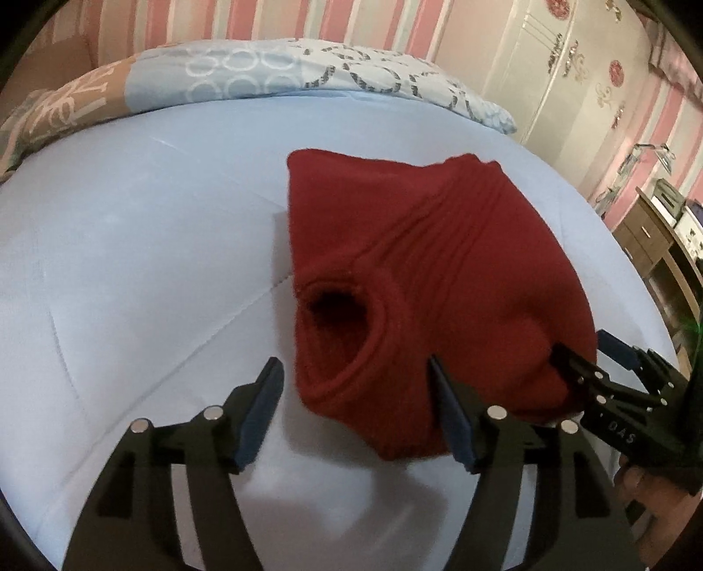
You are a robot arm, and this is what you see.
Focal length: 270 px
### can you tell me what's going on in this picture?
a folded dark red knit garment sits on a light blue bed, with black gripper jaws in front of it and another black gripper held by a hand on the right.

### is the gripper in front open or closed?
it's open, with its two jaws spread apart.

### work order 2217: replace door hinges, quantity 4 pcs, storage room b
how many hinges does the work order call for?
it calls for 4 pcs.

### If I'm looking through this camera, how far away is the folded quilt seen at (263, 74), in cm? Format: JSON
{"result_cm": 48.2}

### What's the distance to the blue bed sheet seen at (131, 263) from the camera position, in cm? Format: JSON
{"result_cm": 17.0}

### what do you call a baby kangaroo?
a baby kangaroo is called a joey.

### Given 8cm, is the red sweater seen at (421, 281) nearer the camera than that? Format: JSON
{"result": false}

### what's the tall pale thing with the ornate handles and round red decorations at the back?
a wardrobe

